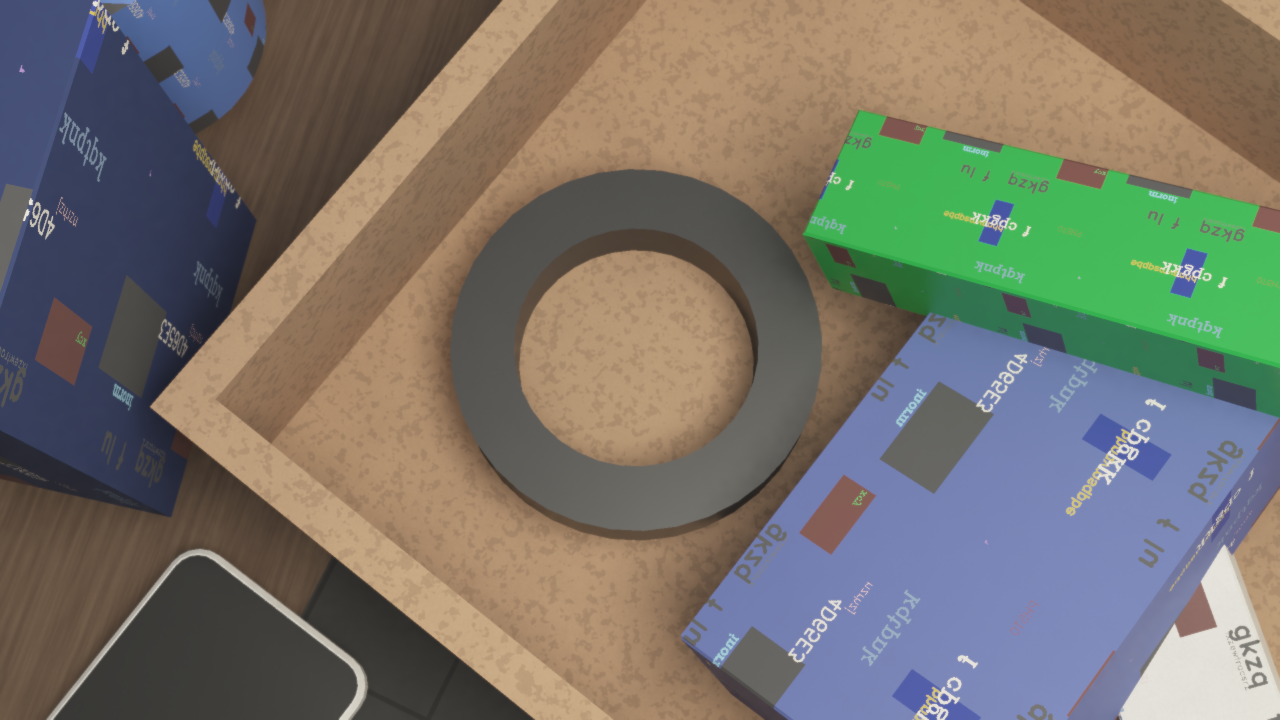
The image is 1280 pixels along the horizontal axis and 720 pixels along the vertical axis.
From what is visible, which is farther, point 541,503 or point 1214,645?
point 541,503

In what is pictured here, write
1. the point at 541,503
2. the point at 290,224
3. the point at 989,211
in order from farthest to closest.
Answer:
the point at 290,224
the point at 541,503
the point at 989,211

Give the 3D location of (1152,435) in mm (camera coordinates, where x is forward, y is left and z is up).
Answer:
(464, -139, -21)

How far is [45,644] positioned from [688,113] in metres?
0.269

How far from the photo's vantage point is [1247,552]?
54.0 cm

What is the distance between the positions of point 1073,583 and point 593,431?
165 mm

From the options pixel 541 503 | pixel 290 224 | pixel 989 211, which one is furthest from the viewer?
pixel 290 224

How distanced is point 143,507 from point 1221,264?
1.065 feet

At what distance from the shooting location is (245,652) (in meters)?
0.526

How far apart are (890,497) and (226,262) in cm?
22.4

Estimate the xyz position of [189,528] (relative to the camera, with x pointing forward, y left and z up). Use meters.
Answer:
(0.545, 0.144, -0.054)

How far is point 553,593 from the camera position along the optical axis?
1.762 feet

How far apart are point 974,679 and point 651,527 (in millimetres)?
114

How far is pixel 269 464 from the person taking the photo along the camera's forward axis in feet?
1.554

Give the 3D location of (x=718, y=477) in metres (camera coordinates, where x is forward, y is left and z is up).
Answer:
(0.521, -0.024, -0.036)

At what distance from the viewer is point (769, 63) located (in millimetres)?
577

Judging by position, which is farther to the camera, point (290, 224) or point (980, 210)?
point (290, 224)

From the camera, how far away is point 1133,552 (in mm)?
452

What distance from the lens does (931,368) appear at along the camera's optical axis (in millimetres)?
491

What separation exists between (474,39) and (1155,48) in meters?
0.220

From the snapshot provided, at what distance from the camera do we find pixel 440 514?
0.543m

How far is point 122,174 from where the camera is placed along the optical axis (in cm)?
44.1
